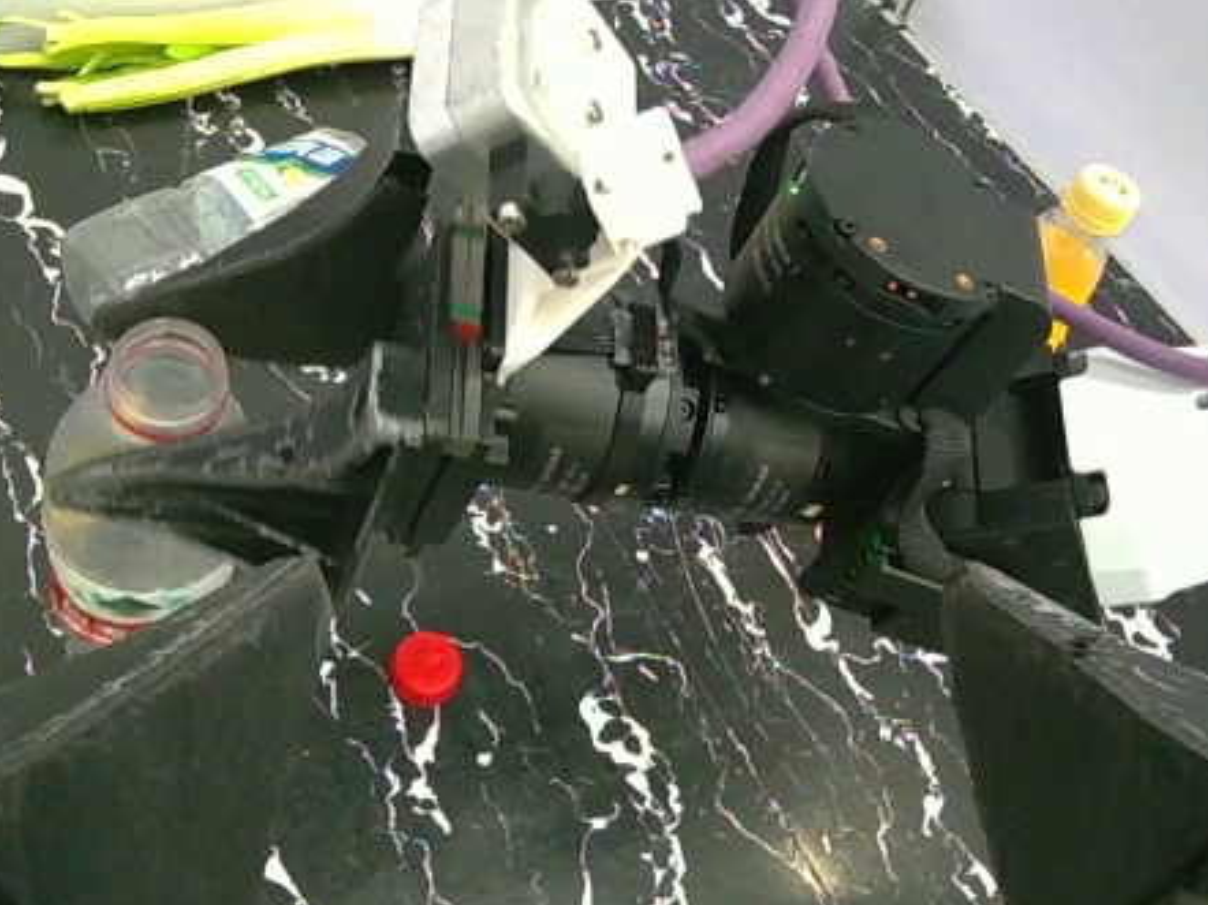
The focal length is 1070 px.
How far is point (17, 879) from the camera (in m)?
0.075
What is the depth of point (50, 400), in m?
0.515
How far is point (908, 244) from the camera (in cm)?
23.5
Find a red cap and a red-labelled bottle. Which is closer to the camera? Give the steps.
Red cap: pixel (422, 665), depth ≈ 48.1 cm
Red-labelled bottle: pixel (121, 534), depth ≈ 30.5 cm
Depths: 30.5 < 48.1
Closer to the camera: red-labelled bottle
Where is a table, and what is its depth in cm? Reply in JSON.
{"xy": [638, 900], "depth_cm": 45.7}
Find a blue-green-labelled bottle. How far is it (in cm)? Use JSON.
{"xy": [214, 217], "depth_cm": 52.9}
